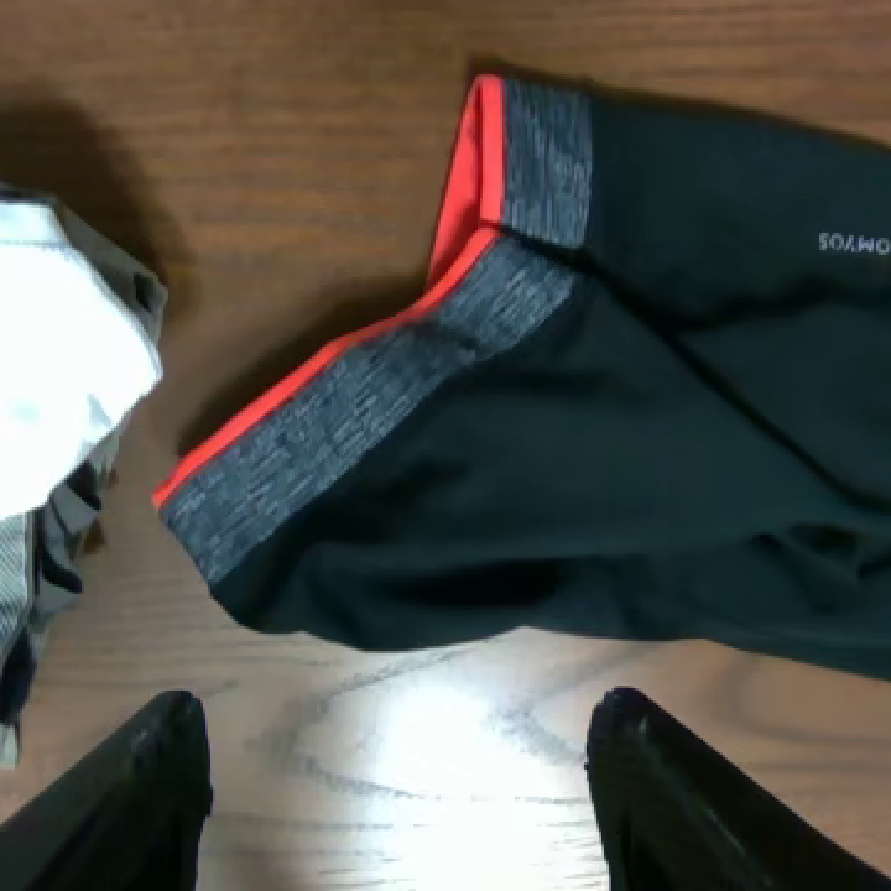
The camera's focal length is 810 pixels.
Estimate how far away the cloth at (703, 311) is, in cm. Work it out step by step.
Actual size ≈ 23.0 cm
Endpoints: (669, 637), (725, 113)
Apparent size = sqrt((725 - 669)^2 + (637 - 113)^2) = 527 px
Distance from the camera = focal length * actual size / apparent size = 810 * 23.0 / 527 = 35.4 cm
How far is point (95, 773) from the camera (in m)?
0.071
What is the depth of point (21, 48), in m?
0.335
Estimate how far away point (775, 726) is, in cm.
37.8
